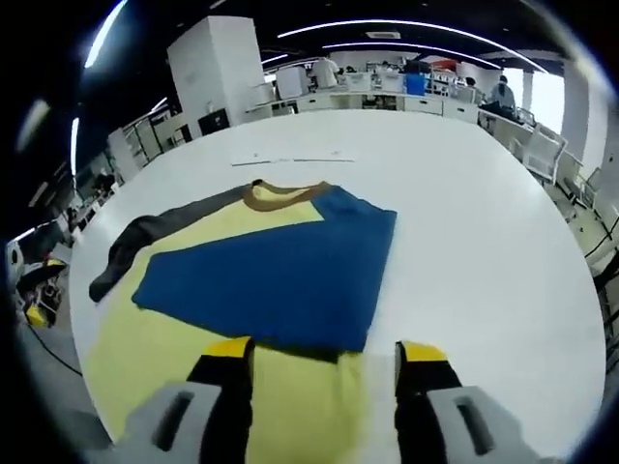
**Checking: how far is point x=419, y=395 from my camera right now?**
5.4 centimetres

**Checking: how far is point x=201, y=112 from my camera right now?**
198.7 centimetres

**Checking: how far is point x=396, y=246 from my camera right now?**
18.8 centimetres

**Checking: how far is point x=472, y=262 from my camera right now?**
15.9 centimetres

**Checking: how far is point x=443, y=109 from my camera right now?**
138.8 centimetres

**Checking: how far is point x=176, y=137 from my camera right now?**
411.6 centimetres

